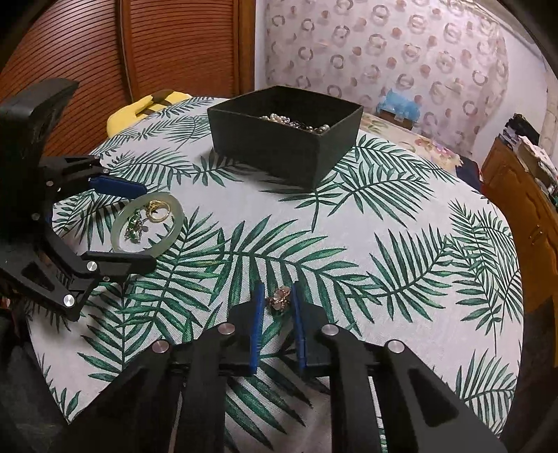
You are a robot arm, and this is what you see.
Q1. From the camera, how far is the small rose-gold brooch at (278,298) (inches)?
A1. about 5.0 inches

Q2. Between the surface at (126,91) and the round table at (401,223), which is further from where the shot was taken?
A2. the surface at (126,91)

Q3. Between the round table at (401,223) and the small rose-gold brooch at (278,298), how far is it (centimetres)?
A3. about 12.8 centimetres

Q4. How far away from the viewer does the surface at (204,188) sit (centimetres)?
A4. about 19.2 centimetres

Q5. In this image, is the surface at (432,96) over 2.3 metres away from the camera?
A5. nope

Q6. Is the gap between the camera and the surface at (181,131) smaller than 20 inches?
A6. yep

